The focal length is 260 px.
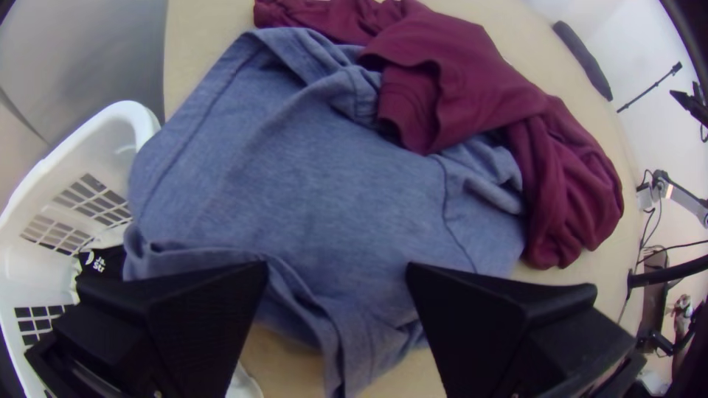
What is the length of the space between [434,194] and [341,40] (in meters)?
0.139

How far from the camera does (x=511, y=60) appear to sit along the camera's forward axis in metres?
0.264

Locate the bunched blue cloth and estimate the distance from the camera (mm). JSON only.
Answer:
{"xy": [310, 183], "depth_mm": 124}

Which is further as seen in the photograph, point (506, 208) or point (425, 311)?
point (506, 208)

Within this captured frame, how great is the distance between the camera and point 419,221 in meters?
0.124

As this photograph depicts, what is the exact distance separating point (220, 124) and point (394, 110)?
0.099 metres

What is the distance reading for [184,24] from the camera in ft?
0.621

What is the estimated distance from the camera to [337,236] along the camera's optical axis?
11.6 cm

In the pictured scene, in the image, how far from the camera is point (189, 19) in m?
0.192

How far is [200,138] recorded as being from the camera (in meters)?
0.125

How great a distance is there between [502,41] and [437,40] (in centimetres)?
27.3

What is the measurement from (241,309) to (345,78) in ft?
0.404

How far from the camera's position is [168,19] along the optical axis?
7.52 inches

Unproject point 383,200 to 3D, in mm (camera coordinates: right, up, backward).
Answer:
(23, 2, -124)

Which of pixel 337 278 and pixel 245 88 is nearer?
pixel 337 278

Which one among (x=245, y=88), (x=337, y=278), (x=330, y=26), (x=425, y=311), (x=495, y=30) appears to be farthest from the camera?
(x=495, y=30)

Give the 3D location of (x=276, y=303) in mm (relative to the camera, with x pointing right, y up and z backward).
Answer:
(-27, -45, -108)

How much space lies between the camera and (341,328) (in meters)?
0.101
